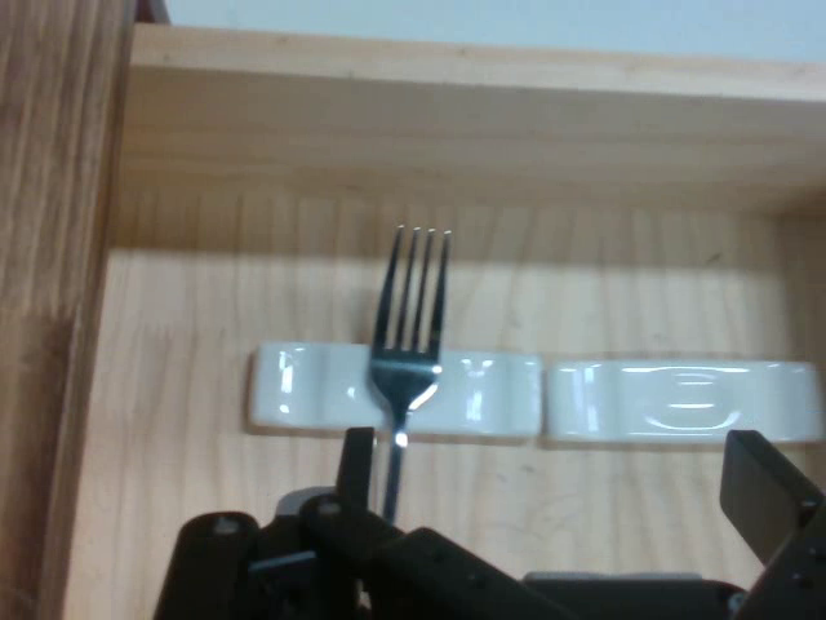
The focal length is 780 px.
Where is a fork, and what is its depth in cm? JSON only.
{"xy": [405, 368], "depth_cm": 30.7}
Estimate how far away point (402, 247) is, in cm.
33.8
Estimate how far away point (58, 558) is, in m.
0.194
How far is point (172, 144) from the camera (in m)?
0.299
